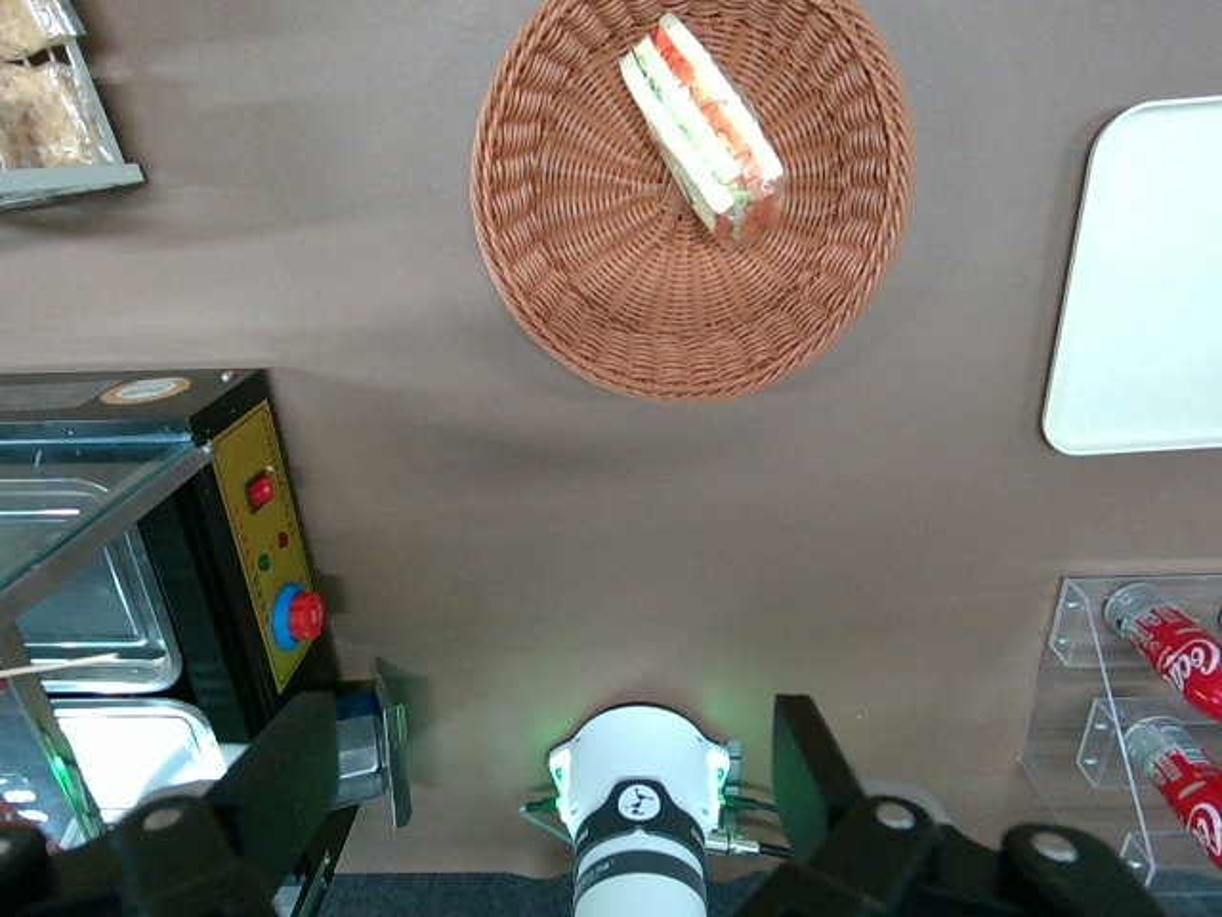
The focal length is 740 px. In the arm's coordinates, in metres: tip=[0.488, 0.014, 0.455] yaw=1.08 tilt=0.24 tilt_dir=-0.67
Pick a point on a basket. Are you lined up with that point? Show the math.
Basket: pixel (575, 287)
Where the gripper would land: (620, 310)
Offset right in the image ≈ -0.034 m
Offset up in the image ≈ 0.018 m
Image right, in the arm's axes = (cos(yaw), sin(yaw)) = (cos(1.08), sin(1.08)) = (0.471, 0.882)
Image up, in the arm's axes = (-sin(yaw), cos(yaw)) = (-0.882, 0.471)
Move = offset right × image right + offset up × image up = -0.034 × (0.471, 0.882) + 0.018 × (-0.882, 0.471) = (-0.032, -0.022) m
New position = tip + move = (0.488, 0.014) + (-0.032, -0.022) = (0.456, -0.008) m
Distance to move = √((-0.032)² + (-0.022)²) = 0.039 m
Lined up (within 0.02 m)? 0.039 ≥ 0.02, so no
